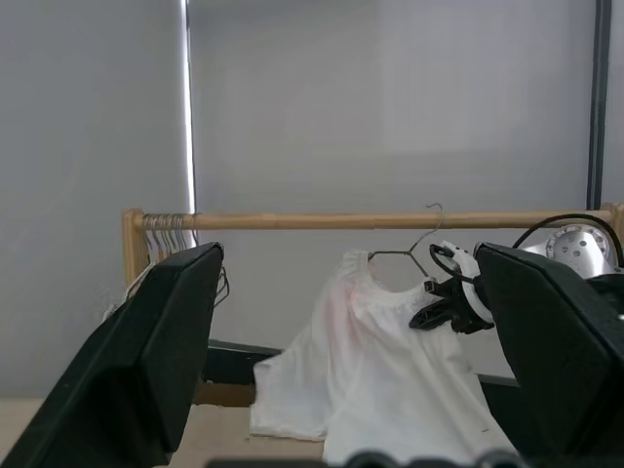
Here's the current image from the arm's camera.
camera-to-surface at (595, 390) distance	6.2 centimeters
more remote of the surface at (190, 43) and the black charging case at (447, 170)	not in frame
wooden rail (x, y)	(391, 220)
